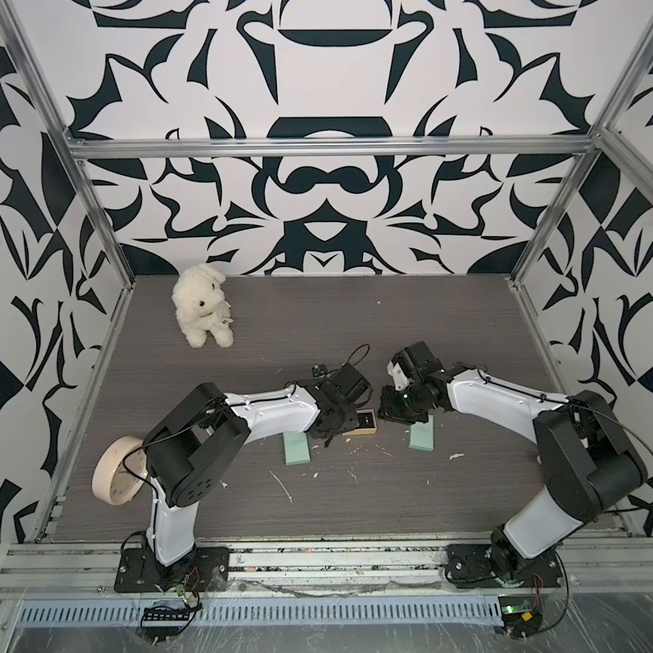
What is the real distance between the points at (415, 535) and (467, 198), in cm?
81.3
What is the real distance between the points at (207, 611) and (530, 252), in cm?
116.5
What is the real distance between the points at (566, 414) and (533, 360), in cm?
62.5
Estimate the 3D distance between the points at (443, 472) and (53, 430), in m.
0.862
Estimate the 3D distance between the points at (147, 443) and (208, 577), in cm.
38.3
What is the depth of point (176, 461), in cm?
49.0
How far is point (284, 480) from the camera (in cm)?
86.1
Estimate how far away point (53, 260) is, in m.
0.915
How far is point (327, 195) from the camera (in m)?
1.070
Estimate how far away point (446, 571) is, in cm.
74.1
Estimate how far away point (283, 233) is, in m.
1.162
